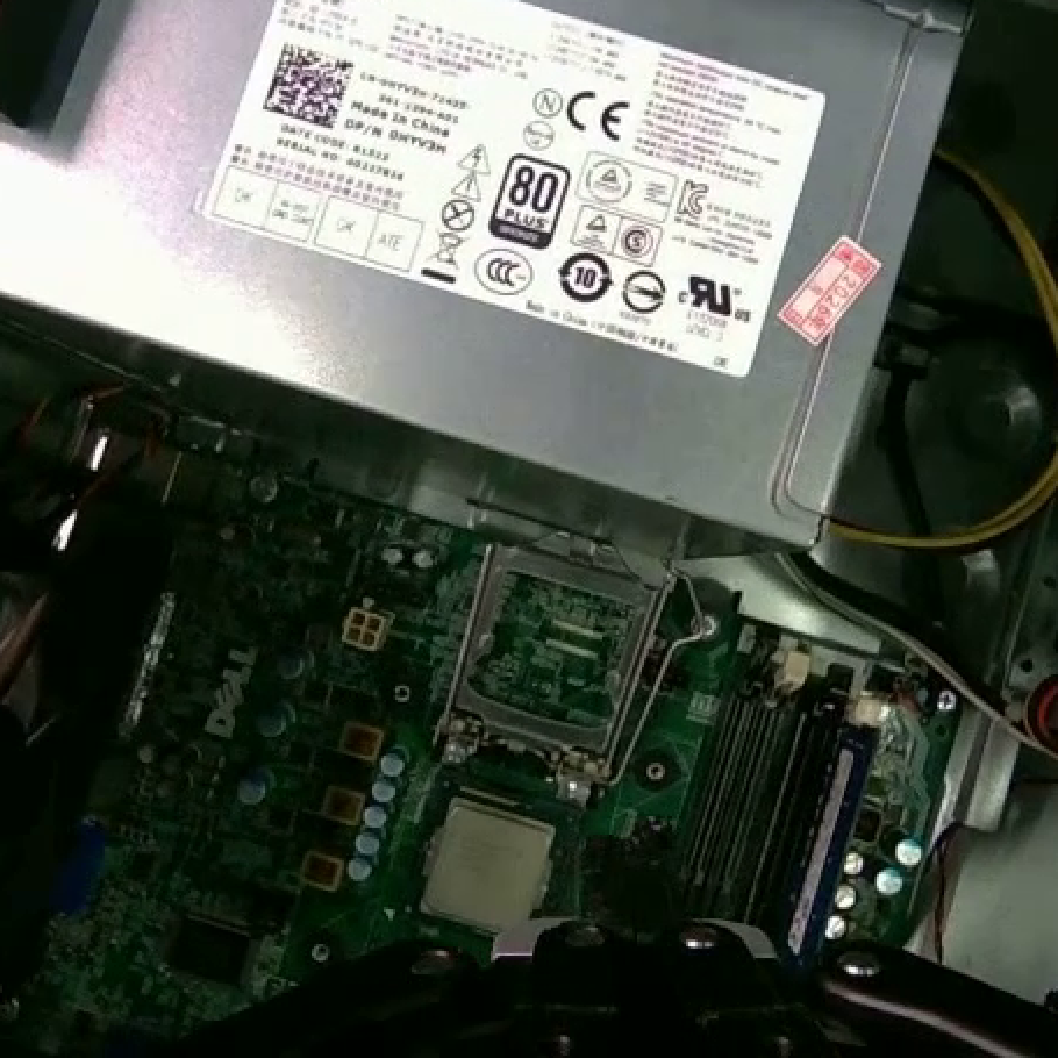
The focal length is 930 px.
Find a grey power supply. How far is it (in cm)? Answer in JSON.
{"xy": [526, 149], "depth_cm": 12.7}
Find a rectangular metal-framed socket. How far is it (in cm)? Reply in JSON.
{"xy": [559, 649], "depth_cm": 26.3}
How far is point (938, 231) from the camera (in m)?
0.232
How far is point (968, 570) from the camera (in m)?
0.277
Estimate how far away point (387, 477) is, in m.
0.269
